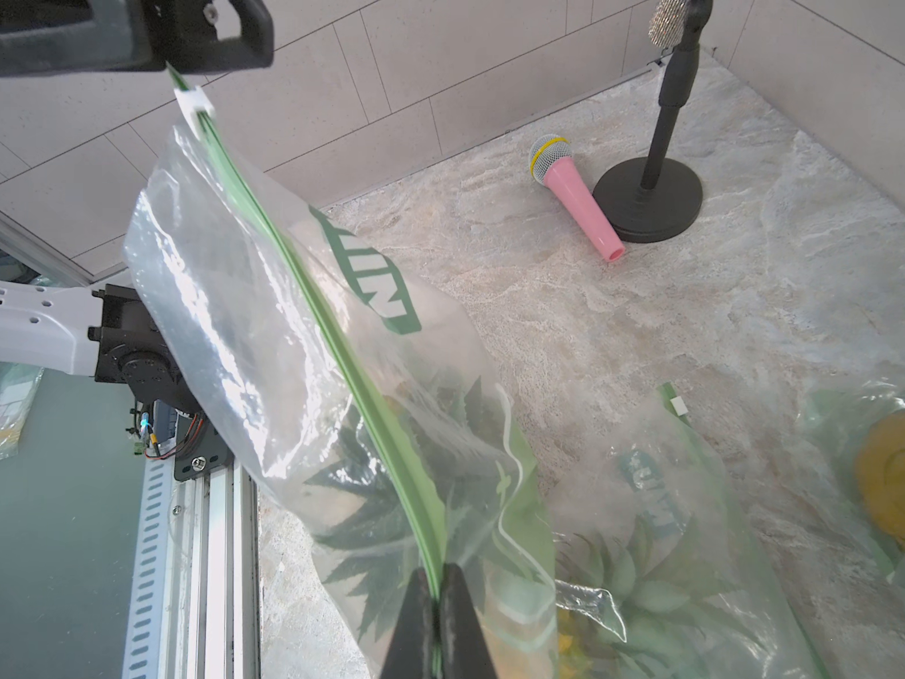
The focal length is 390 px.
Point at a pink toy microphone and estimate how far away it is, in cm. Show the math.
Pixel: (554, 173)
Endpoints: (539, 138), (602, 256)
Span in pixels = √((602 - 539)² + (256 - 138)²) = 134 px
Physical span ≈ 16.4 cm
Depth = focal length · physical span / span in pixels = 390 · 16.4 / 134 = 47.7 cm
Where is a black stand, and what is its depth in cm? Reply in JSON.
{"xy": [646, 194], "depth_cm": 44.4}
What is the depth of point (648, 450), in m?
0.343
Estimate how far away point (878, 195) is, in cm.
39.3
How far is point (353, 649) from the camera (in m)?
0.338
